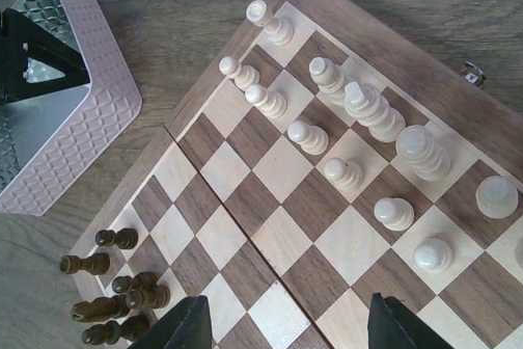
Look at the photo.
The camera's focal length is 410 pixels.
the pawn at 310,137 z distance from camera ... 217 mm
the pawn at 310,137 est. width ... 14 mm
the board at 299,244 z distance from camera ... 227 mm
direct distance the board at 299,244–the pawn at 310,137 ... 60 mm
